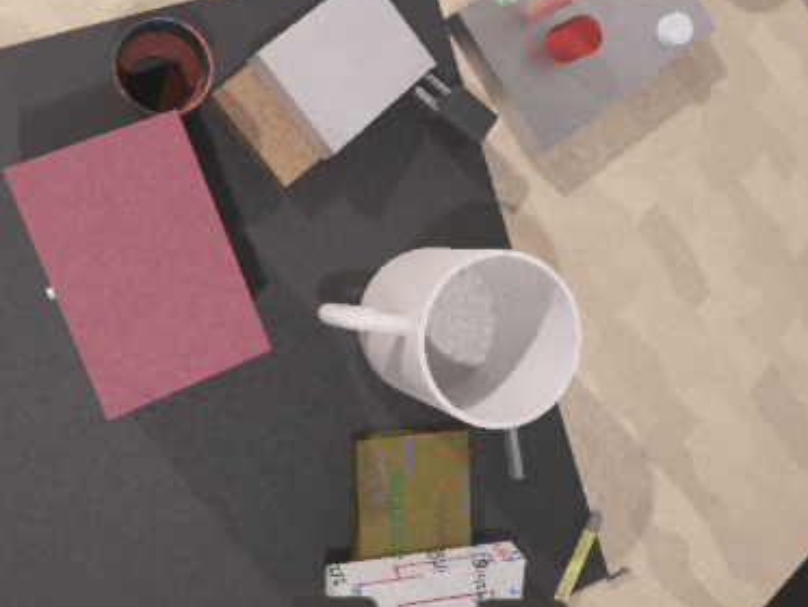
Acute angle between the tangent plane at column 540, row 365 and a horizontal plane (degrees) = 90
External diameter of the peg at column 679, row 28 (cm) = 1.9
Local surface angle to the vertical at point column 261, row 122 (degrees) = 90
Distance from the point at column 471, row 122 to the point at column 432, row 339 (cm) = 12.9
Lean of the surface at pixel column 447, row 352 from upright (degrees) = 90
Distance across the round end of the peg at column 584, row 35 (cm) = 2.3
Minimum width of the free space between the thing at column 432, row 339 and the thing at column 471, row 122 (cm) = 5.8
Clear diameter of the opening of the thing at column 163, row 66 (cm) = 4.5
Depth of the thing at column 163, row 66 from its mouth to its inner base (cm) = 5.2
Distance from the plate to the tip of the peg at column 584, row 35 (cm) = 2.4
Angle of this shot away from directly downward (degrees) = 20
